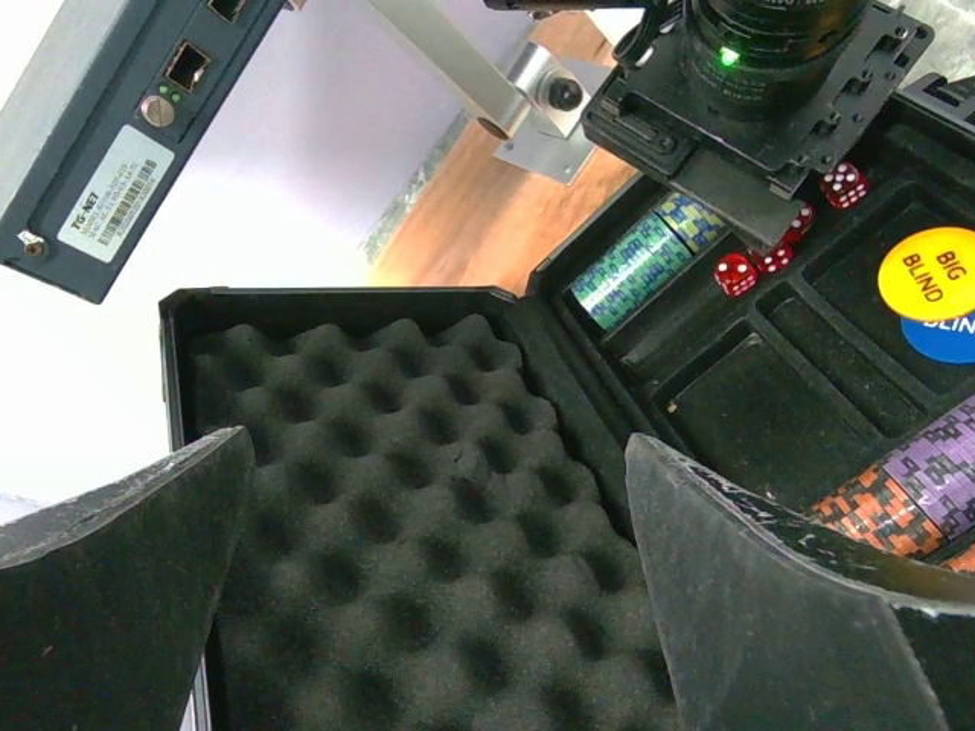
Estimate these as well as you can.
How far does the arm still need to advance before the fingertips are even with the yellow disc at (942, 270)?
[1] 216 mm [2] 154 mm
[2] 154 mm
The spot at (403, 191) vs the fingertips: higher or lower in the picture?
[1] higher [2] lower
[1] higher
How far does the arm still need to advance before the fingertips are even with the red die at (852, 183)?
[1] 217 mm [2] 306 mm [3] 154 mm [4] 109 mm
[1] 217 mm
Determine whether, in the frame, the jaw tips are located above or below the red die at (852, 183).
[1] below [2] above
[1] below
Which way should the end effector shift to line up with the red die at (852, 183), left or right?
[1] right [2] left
[1] right
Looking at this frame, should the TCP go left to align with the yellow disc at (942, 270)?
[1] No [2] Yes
[1] No
